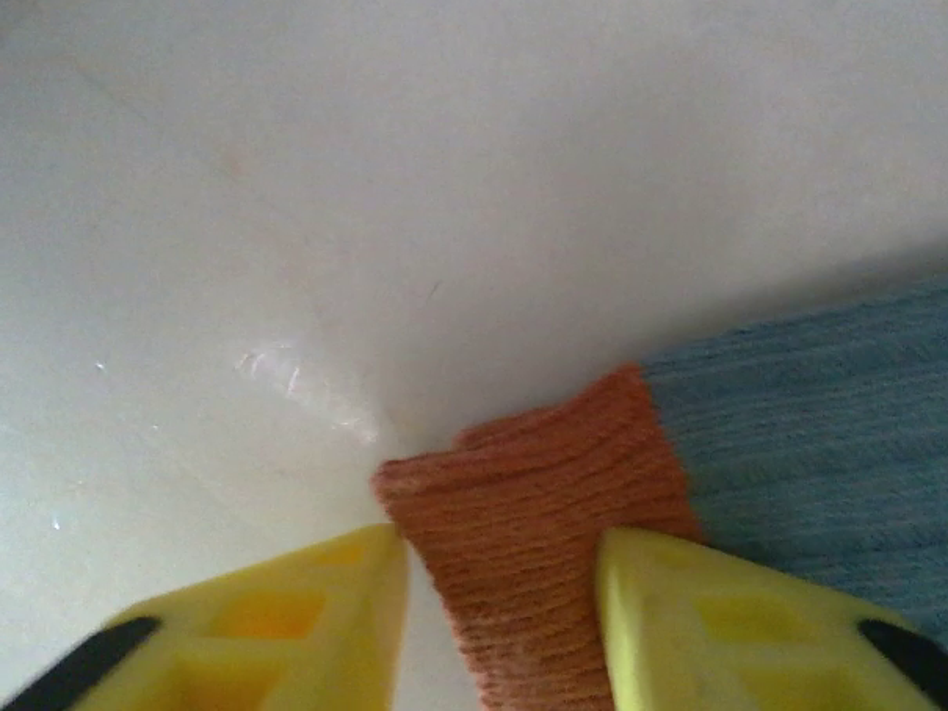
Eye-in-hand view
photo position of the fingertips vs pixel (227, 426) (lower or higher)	lower
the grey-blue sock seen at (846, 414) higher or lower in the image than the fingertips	higher
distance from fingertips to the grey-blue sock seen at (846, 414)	5.2 cm
